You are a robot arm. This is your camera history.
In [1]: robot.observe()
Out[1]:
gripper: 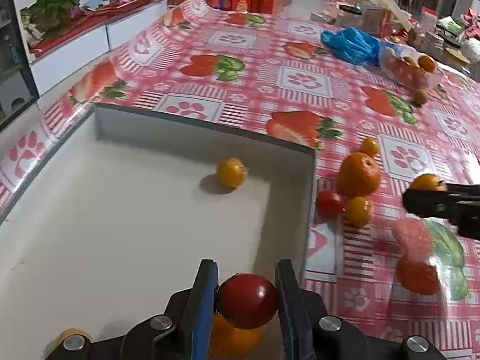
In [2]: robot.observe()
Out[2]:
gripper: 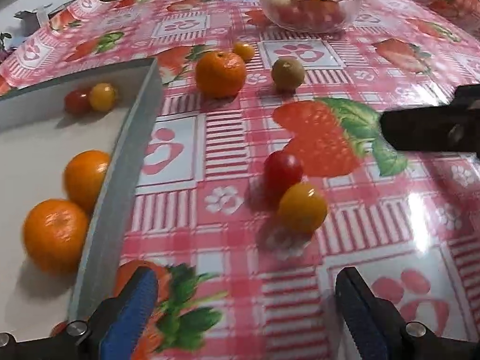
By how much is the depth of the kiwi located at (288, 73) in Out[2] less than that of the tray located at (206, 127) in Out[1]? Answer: 38 mm
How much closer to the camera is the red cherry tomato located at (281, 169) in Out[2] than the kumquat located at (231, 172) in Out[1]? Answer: 79 mm
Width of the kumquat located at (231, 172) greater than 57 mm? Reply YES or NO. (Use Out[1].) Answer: NO
